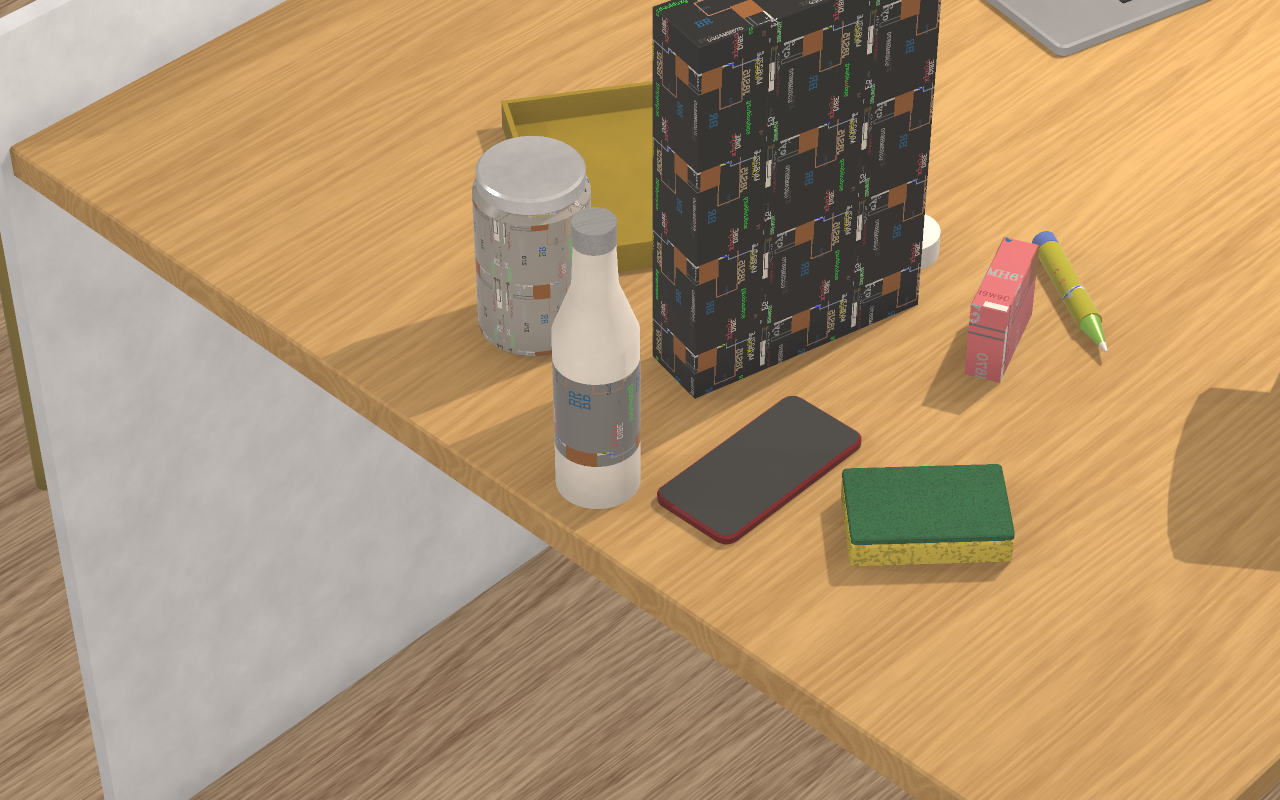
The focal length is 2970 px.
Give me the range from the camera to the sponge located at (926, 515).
about 2.03m
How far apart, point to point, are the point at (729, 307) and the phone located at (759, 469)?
about 0.12m
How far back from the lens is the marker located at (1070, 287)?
about 2.23m
